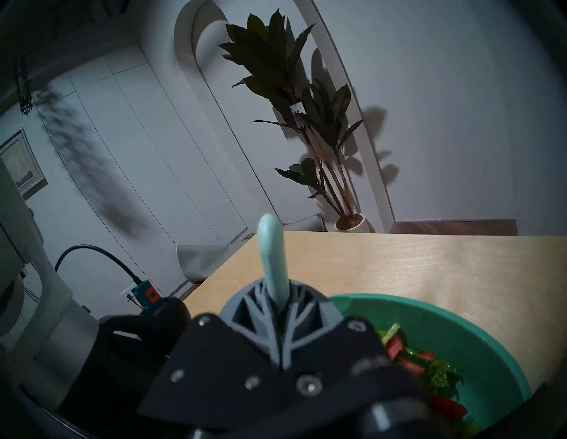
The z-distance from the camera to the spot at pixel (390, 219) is 153 centimetres.
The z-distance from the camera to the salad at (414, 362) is 14 centimetres.
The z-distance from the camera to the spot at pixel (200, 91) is 192 centimetres.
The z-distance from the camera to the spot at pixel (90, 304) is 164 centimetres.
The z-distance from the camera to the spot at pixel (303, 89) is 120 centimetres.
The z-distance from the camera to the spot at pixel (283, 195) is 223 centimetres.
